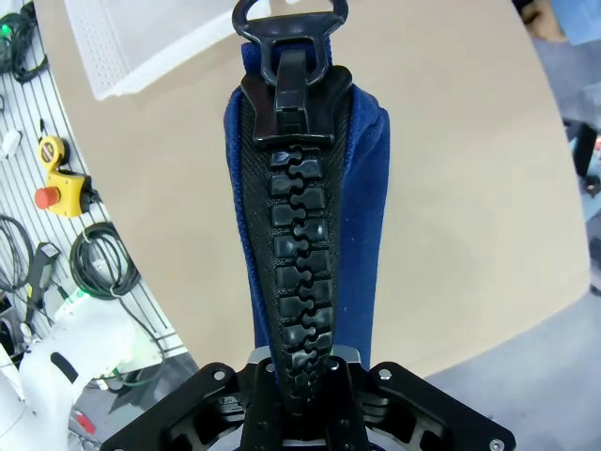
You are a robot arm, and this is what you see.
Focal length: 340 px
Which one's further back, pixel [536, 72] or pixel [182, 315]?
Pixel [182, 315]

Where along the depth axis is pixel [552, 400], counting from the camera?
1.511m

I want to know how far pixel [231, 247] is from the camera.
0.411m

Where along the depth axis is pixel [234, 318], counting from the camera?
0.439m

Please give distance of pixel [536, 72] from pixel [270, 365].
0.435m

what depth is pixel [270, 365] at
0.104m

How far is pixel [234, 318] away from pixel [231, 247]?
0.099m

